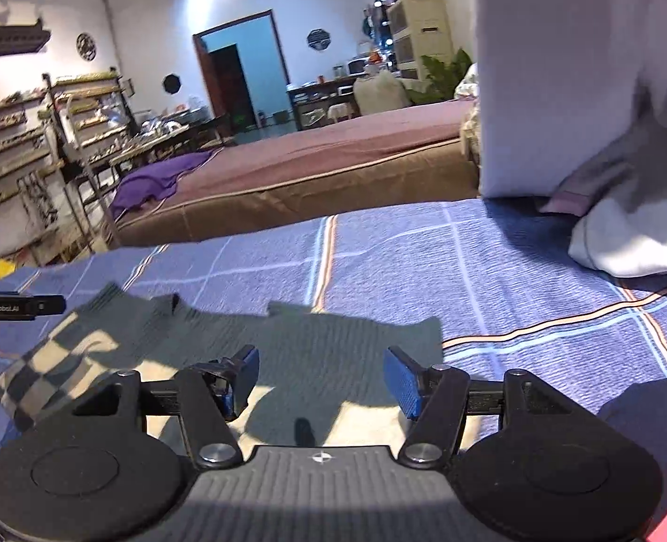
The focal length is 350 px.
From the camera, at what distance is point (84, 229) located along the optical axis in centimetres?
302.0

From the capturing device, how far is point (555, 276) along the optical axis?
29.0cm

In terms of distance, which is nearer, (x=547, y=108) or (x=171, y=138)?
(x=547, y=108)

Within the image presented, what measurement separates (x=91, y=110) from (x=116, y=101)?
575 millimetres

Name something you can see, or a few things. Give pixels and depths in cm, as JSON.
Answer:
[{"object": "blue plaid bedcover", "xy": [393, 250], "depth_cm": 38.4}]

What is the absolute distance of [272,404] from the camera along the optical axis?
9.32 inches

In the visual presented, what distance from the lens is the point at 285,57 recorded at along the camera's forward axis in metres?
4.196

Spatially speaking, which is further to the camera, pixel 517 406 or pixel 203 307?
pixel 203 307

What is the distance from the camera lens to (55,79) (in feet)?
8.621

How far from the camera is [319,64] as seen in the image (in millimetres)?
4252

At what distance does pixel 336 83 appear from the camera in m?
4.244

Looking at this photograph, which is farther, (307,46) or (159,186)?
(307,46)

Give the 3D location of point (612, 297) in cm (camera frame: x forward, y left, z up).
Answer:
(24.9, -26.0, -2.6)

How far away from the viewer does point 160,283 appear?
0.448 metres

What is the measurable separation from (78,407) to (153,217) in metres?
0.976

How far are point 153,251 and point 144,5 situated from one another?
5501mm

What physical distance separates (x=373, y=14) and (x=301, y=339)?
4055 millimetres

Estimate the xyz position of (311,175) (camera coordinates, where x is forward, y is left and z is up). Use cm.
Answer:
(89.7, 5.7, 25.0)
